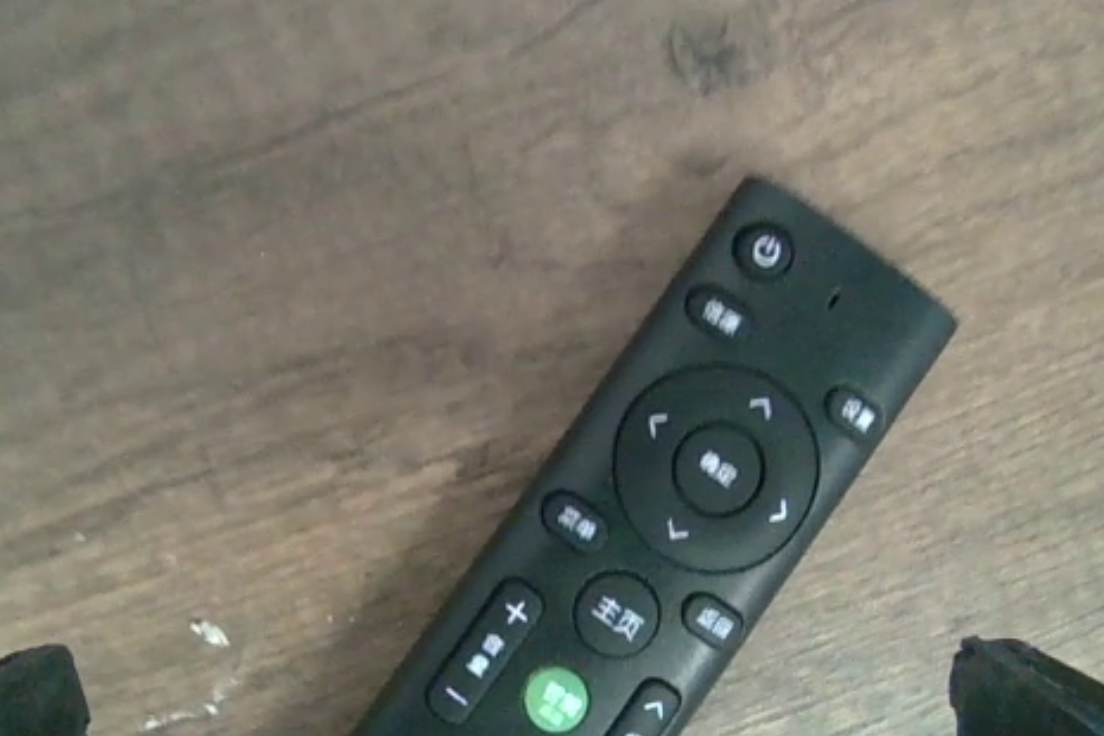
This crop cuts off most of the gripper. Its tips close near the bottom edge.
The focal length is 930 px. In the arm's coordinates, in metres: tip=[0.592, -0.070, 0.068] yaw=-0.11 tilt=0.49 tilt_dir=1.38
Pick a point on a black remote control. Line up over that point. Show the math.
Black remote control: at (611, 597)
Spot straight below the gripper: (503, 622)
Error right in the image: about 0.015 m
Error up in the image: about 0.004 m
Image right, in the arm's axes = (cos(yaw), sin(yaw)) = (cos(-0.11), sin(-0.11)) = (0.994, -0.110)
Image up, in the arm's axes = (-sin(yaw), cos(yaw)) = (0.110, 0.994)
Move = error right * image right + error up * image up = 0.015 * (0.994, -0.110) + 0.004 * (0.110, 0.994) = (0.015, 0.002) m
Goal = tip + move = (0.592, -0.070) + (0.015, 0.002) = (0.607, -0.068) m
Distance to move = sqrt(0.015^2 + 0.002^2) = 0.015 m
Lined up before the move (within 0.02 m)? 0.015 < 0.02, so yes
